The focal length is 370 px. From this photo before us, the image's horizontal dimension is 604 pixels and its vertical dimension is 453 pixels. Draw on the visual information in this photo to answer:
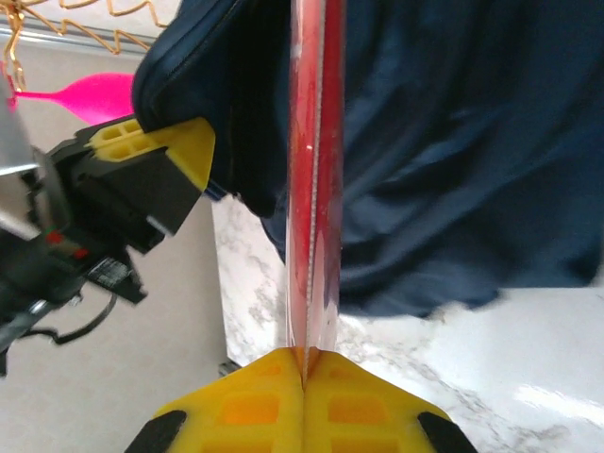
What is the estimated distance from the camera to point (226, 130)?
0.755 ft

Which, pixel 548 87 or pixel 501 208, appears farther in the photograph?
pixel 501 208

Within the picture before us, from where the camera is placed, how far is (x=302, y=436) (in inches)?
2.25

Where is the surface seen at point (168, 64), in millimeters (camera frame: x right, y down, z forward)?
(-64, -79, 176)

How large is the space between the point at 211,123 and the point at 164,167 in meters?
0.04

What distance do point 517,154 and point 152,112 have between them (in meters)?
0.18

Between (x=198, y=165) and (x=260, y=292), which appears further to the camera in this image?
(x=260, y=292)

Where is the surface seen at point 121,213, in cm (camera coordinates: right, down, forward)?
(-9.8, -0.9, 20.0)

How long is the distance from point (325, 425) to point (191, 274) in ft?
2.66

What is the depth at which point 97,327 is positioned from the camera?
72.9 cm

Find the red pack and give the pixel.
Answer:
[311, 170]

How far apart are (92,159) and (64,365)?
0.67 meters

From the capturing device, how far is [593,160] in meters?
0.17

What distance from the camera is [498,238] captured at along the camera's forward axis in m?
0.20

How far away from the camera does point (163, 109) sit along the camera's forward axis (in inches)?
7.66

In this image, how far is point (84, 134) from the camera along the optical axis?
209 mm

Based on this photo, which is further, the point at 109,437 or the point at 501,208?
the point at 109,437

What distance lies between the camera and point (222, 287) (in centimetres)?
77.9
